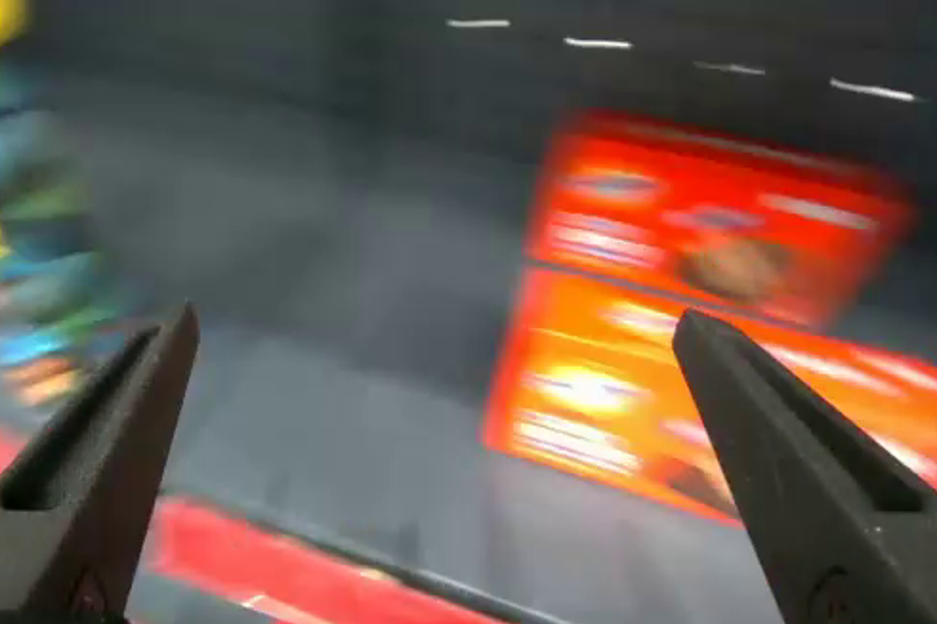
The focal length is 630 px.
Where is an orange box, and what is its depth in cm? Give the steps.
Location: (735, 222)
Opposite edges: (700, 299), (739, 141)
Size in pixels = √((739 − 700)² + (299 − 141)²) = 163 px
True size ≈ 11.4 cm
Distance = focal length × true size / size in pixels = 630 × 11.4 / 163 = 44.1 cm
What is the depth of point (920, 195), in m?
0.412
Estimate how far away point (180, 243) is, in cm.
46.5
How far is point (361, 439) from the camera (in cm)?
36.0
